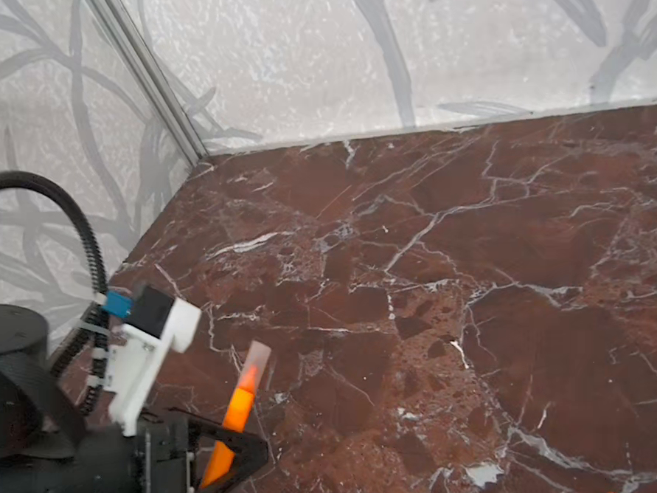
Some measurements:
Determine the distance from the point at column 640, row 392 to the point at column 175, row 69. I need it in centimetres. Number only. 71.0
Determine the distance from the point at column 13, row 353 to the point at column 364, row 426. I need it in centimetres. Number only. 26.1
Determine the distance from the point at column 452, row 409 to the point at column 27, row 292. I need it in centimetres. Number only. 58.3
